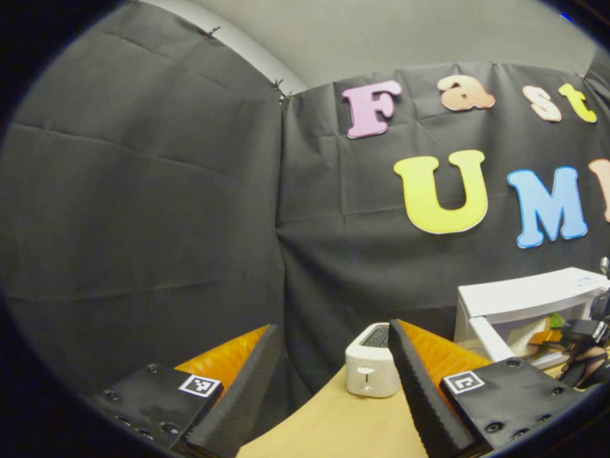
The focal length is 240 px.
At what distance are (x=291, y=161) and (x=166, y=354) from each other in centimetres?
99.0

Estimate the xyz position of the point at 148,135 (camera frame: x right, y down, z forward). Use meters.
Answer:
(-0.488, -0.310, 0.530)

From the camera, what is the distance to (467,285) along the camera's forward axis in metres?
0.62

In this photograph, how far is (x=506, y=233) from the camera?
571 millimetres

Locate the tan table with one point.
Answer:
[337, 434]

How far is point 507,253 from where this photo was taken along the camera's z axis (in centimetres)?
56.1

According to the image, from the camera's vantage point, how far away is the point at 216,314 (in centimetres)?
64.7

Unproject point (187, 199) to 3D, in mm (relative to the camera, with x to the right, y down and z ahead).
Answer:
(-364, -97, 644)

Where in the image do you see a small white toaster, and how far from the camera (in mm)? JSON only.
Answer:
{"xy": [372, 371], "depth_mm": 409}

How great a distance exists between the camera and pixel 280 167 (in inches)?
40.81

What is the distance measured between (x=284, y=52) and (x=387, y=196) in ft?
8.16

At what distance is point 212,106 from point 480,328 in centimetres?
110.4

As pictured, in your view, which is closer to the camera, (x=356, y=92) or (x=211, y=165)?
(x=211, y=165)

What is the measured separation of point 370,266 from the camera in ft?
2.61

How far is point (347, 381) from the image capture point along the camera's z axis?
1.490ft

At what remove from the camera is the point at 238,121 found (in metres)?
0.85

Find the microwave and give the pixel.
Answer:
(528,296)

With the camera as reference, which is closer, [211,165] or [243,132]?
[211,165]

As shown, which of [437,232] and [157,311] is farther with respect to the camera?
[437,232]

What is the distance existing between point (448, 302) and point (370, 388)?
43.6 centimetres
